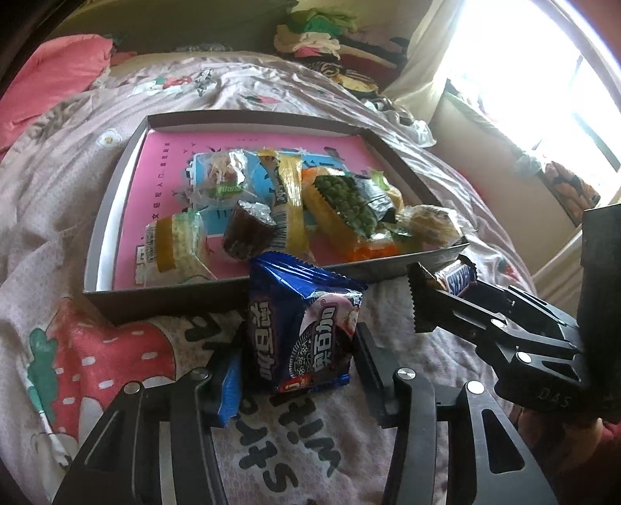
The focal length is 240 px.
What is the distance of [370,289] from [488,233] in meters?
0.301

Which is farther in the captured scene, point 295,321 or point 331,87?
point 331,87

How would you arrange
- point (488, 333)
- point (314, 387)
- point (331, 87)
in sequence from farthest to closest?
point (331, 87), point (314, 387), point (488, 333)

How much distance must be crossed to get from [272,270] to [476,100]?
7.109 feet

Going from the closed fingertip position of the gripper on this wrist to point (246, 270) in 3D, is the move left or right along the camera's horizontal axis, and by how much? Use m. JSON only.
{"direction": "left", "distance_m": 0.035}

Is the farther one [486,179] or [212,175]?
[486,179]

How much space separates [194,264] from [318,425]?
0.110 m

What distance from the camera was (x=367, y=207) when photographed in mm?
142

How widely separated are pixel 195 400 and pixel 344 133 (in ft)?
1.130

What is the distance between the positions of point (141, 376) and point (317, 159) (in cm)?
25.9

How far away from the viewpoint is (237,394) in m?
0.083

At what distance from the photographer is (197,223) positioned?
0.127 metres

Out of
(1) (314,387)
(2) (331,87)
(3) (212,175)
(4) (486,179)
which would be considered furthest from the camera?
(4) (486,179)

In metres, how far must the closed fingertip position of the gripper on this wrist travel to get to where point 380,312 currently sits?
0.065

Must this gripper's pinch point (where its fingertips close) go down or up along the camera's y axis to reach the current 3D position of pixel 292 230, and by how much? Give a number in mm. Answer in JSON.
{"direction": "up", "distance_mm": 56}

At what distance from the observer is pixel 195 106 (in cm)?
29.6

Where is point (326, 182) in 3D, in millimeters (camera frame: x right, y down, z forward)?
(13, -53, 146)

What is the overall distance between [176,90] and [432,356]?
55.5cm

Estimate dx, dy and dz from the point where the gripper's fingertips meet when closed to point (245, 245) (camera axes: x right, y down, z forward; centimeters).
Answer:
(-3.4, -4.7, 0.5)

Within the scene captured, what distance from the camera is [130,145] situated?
0.499ft

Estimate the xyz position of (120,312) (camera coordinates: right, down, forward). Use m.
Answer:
(-0.095, 0.024, 0.095)

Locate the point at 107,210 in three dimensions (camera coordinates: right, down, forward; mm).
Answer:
(-131, -37, 115)

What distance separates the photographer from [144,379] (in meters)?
0.089

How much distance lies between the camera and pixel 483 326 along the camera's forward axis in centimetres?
9.2

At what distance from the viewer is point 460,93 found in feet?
3.795

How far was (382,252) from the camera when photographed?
17.0 centimetres
